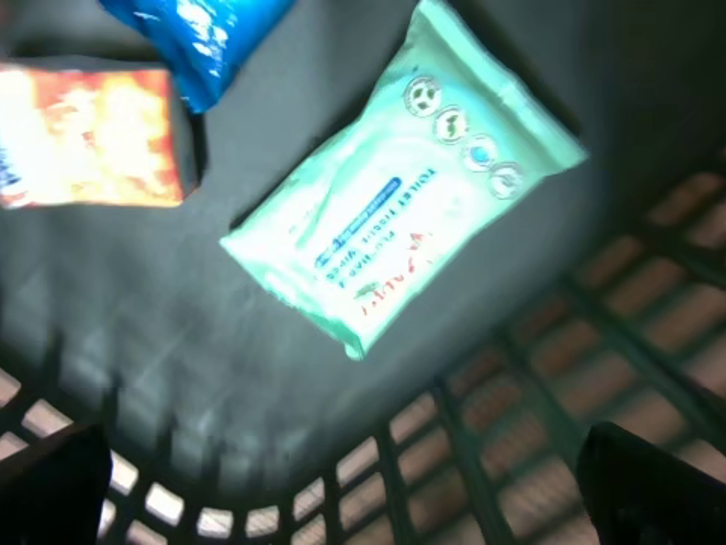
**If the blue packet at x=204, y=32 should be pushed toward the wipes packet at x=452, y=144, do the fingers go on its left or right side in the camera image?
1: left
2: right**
1

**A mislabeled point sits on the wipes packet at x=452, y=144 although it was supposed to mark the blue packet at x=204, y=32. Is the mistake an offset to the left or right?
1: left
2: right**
2

